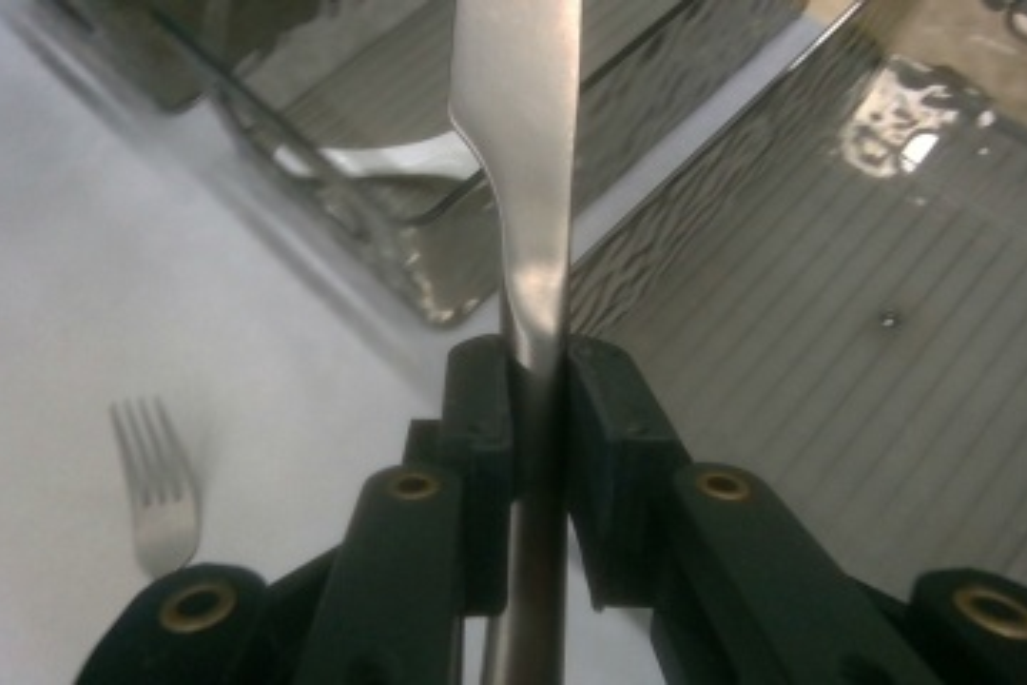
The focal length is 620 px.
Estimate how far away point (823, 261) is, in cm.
24.9
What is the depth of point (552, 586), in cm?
9.0
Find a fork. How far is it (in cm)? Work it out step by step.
Location: (161, 486)
Opposite edges: (130, 490), (192, 479)
Size in pixels = √((192 − 130)² + (490 − 479)²) = 63 px
Actual size ≈ 2.4 cm
Distance from the camera = focal length × actual size / size in pixels = 620 × 2.4 / 63 = 23.6 cm
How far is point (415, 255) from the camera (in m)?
0.197
